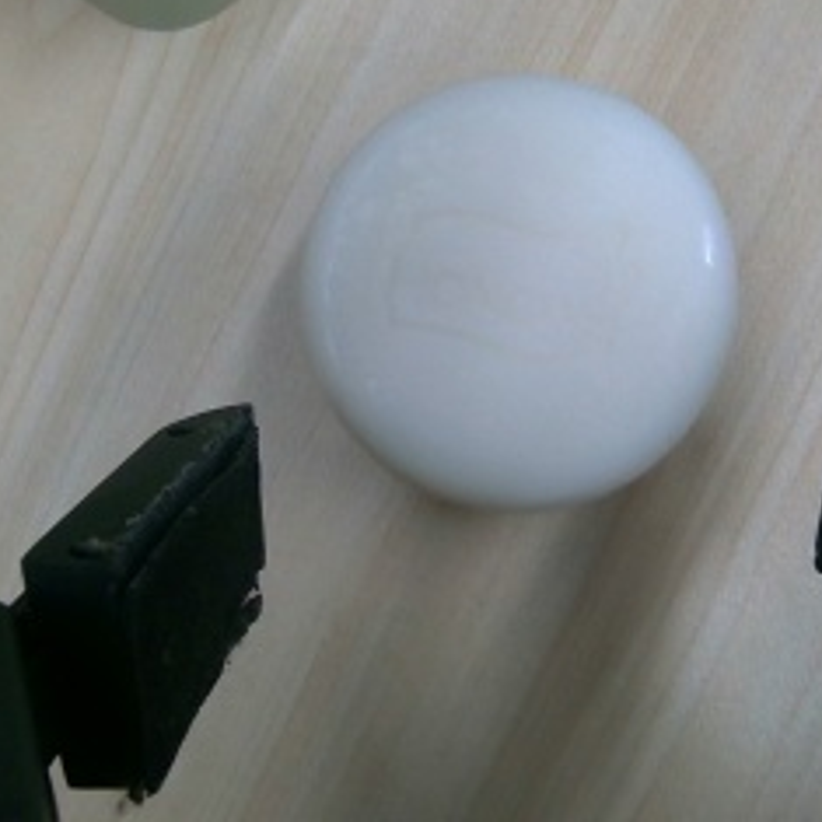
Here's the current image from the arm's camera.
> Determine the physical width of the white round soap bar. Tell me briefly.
Roughly 0.062 m.
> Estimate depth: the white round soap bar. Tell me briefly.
The depth is 0.106 m.
